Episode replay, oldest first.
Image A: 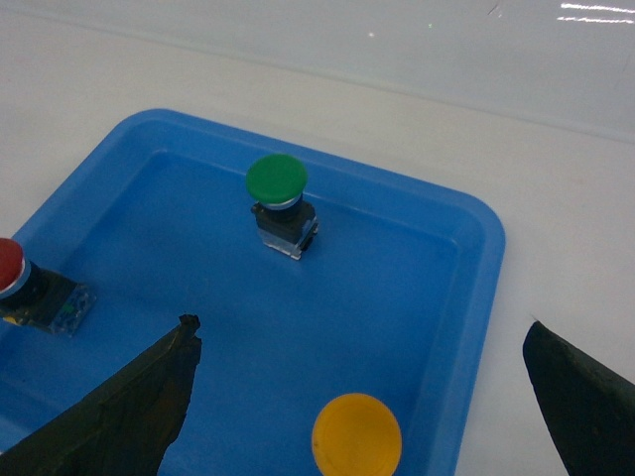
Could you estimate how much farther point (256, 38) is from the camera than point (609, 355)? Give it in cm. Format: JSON {"estimate_cm": 18.4}
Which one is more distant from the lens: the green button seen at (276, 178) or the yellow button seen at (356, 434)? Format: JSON {"estimate": "green button"}
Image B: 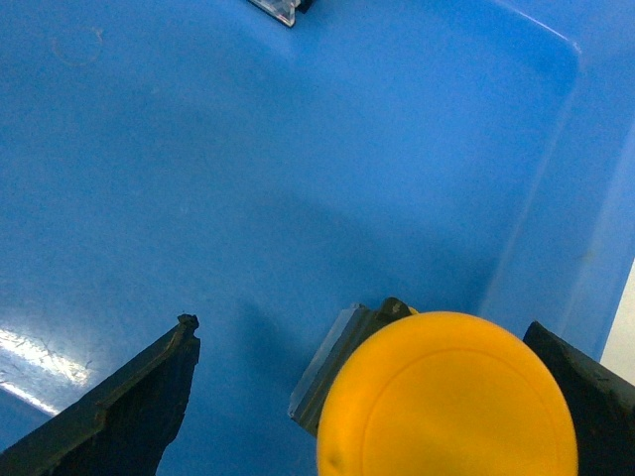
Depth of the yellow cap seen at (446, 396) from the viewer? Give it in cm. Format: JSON {"estimate_cm": 6.4}
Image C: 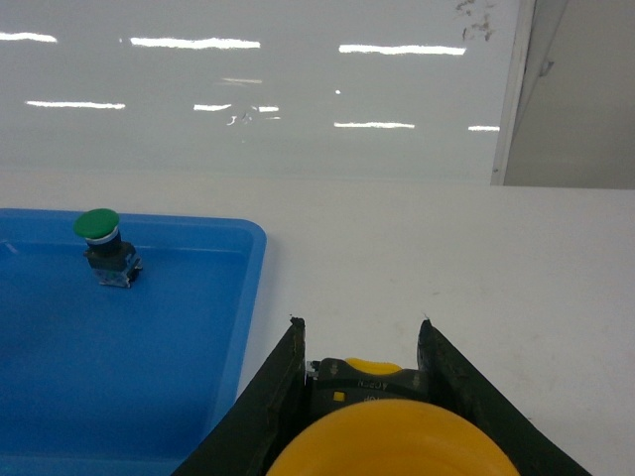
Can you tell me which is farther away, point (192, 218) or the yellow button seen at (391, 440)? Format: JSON {"estimate": "point (192, 218)"}
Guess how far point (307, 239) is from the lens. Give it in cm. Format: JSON {"estimate_cm": 46.8}
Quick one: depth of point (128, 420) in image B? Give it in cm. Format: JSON {"estimate_cm": 7.1}
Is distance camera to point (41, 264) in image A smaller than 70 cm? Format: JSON {"estimate": true}
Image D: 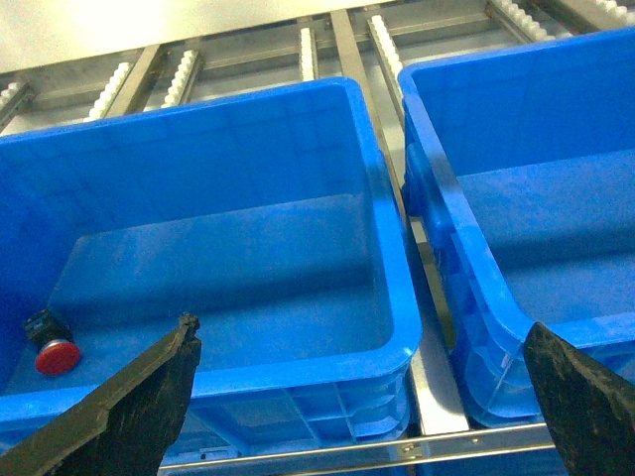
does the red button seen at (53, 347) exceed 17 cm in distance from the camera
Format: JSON {"estimate": true}
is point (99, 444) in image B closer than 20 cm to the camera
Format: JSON {"estimate": true}
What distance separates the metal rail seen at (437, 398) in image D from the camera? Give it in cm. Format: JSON {"estimate_cm": 34.2}
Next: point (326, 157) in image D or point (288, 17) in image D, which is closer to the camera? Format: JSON {"estimate": "point (326, 157) in image D"}
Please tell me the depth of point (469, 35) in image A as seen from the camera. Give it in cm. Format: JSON {"estimate_cm": 36.5}
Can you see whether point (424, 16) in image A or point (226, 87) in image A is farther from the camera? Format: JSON {"estimate": "point (226, 87) in image A"}
